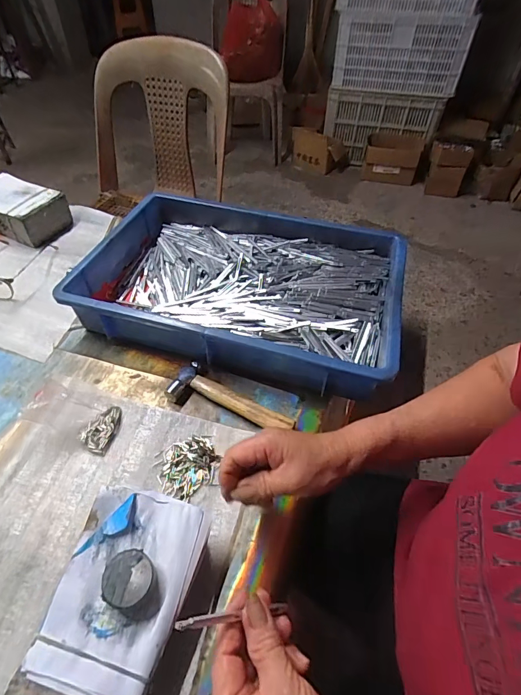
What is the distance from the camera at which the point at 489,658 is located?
21.9 centimetres

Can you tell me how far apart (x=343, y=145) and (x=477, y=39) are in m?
0.582

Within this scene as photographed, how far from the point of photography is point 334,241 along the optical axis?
0.594 metres

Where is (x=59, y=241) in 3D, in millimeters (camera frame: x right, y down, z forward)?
(-355, -187, 645)

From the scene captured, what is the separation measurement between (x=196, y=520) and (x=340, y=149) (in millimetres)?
1844

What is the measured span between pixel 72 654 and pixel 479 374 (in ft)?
1.286

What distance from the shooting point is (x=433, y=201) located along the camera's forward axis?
5.277 ft

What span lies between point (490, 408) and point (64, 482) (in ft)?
1.350

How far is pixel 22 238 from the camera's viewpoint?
2.064ft

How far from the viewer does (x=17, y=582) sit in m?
0.335

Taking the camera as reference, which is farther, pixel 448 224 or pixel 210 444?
pixel 448 224

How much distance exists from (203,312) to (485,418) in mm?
346

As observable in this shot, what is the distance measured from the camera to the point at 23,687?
26.5 cm

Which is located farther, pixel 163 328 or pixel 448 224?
pixel 448 224

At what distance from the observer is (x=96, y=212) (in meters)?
0.687

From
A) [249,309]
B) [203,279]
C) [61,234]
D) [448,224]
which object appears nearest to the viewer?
[249,309]

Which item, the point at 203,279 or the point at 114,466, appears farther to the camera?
the point at 203,279

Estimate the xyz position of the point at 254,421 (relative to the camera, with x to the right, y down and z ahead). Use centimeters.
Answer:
(-0.8, 8.4, 44.3)

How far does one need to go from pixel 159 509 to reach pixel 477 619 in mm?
241

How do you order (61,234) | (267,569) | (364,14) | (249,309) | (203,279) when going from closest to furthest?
(267,569)
(249,309)
(203,279)
(61,234)
(364,14)

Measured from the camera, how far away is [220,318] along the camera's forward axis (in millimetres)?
512

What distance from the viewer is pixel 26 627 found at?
0.315m

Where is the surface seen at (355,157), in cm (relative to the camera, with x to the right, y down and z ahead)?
(41.7, -84.2, 166.7)
